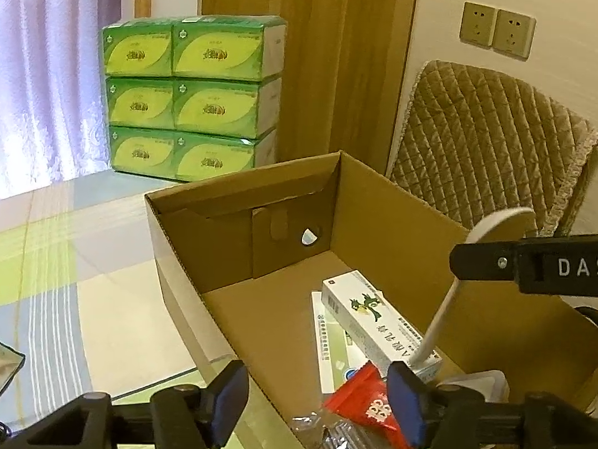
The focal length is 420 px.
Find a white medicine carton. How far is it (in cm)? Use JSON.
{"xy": [373, 320], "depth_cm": 34.3}
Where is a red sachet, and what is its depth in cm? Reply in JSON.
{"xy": [371, 409], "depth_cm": 25.0}
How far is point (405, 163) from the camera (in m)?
0.897
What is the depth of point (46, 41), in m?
0.994
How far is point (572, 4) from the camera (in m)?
0.525
